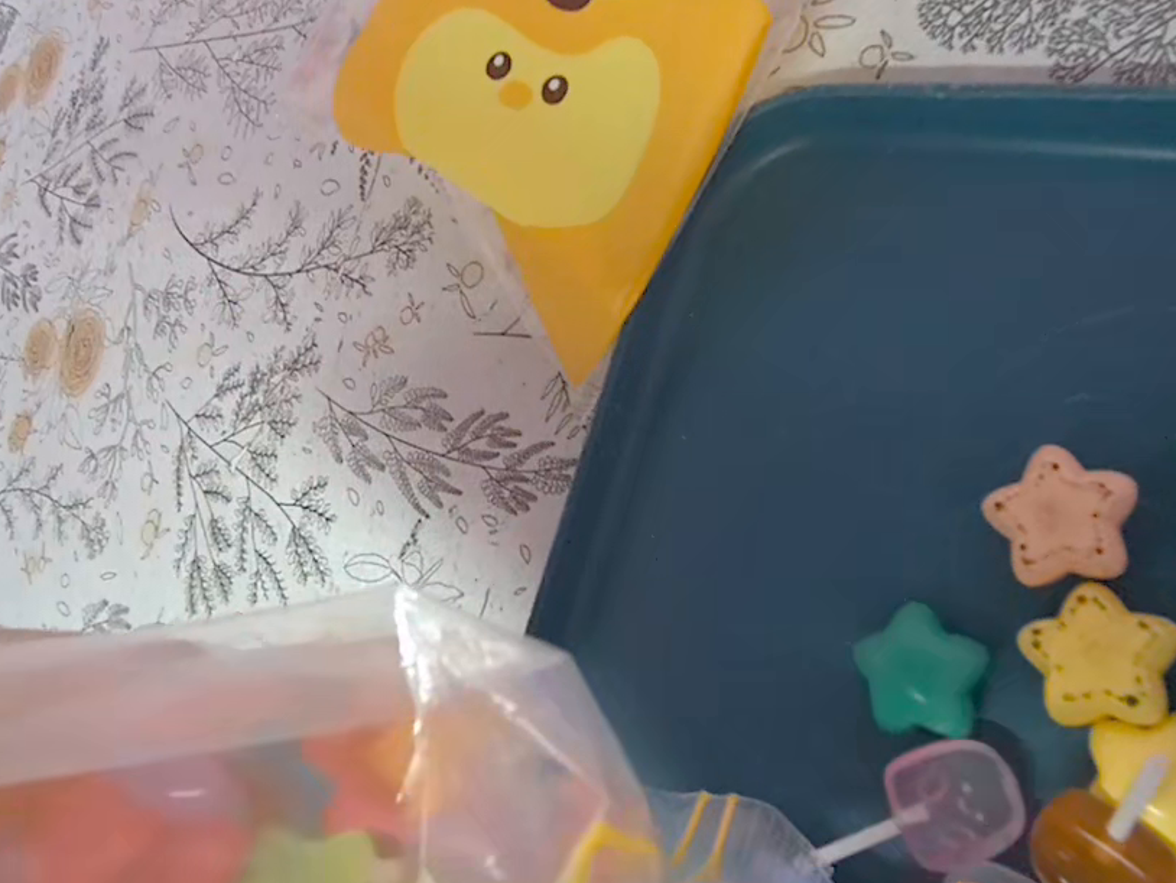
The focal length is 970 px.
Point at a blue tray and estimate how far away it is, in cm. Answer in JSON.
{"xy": [964, 278], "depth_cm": 20.8}
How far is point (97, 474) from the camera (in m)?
0.419
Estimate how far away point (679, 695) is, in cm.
23.2
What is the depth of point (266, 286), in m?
0.371
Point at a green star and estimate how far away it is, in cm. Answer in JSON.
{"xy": [925, 669], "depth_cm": 18.9}
